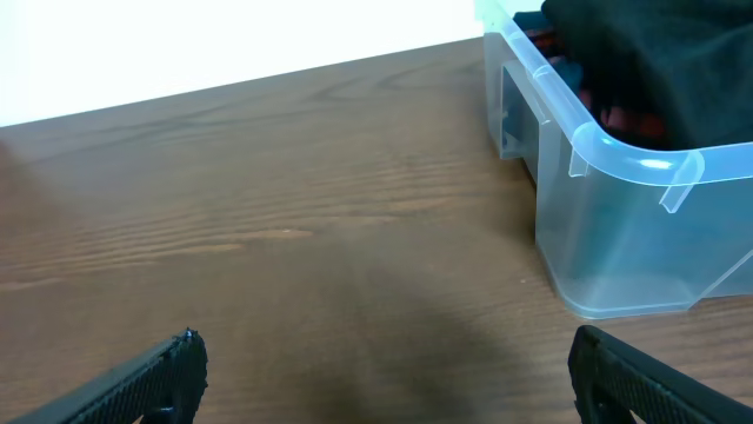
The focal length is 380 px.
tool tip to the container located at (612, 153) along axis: 70 millimeters
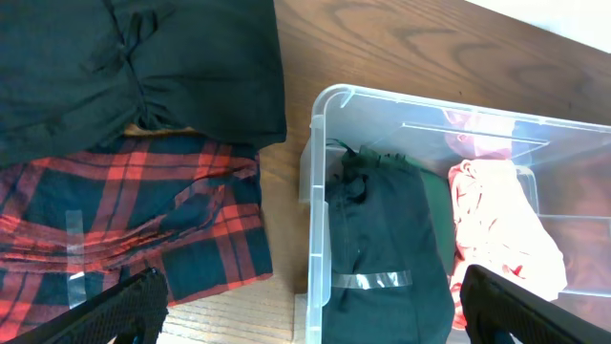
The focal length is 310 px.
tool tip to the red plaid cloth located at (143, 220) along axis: 168 millimeters
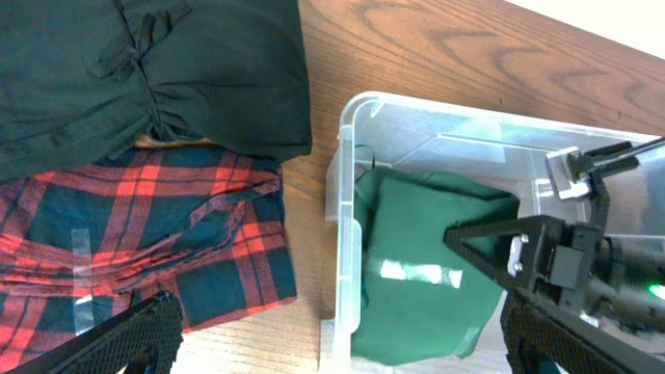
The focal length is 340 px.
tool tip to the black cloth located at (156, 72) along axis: 244 millimeters
